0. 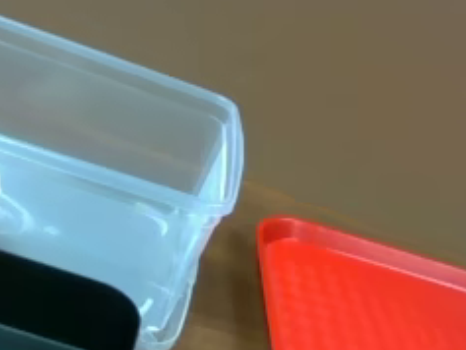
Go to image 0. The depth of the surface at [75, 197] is 31.9 cm.
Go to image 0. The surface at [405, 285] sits 54.8 cm from the camera.
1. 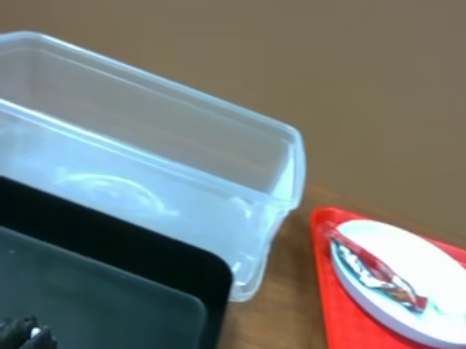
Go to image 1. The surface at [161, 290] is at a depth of 35.7 cm.
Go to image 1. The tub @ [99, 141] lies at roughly 31.9 cm from the camera.
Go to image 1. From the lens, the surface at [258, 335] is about 34.7 cm away.
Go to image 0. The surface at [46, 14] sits 57.6 cm from the camera.
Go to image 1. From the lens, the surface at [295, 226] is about 51.4 cm away.
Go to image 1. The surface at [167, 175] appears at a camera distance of 32.4 cm.
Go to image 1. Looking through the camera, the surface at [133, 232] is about 35.1 cm away.
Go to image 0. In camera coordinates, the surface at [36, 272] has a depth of 33.1 cm.
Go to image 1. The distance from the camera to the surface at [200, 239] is 36.6 cm.
